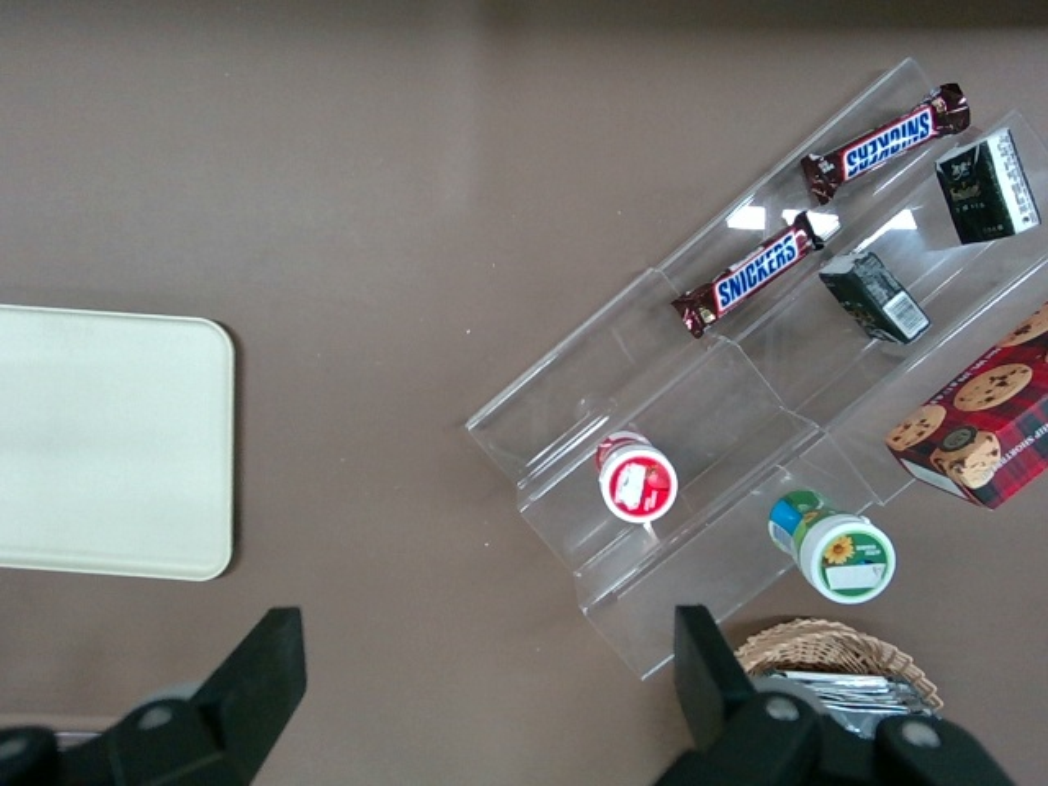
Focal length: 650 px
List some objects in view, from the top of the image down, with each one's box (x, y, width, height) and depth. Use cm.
- clear plastic organizer: [467, 59, 581, 617], 59.7 cm
- chocolate bar: [671, 213, 153, 124], 52.3 cm
- chocolate bar: [819, 252, 111, 92], 48.1 cm
- white tub with red label: [596, 431, 82, 93], 41.0 cm
- white tub with green lid: [768, 490, 128, 114], 37.7 cm
- woven wicker basket: [735, 619, 208, 92], 59.3 cm

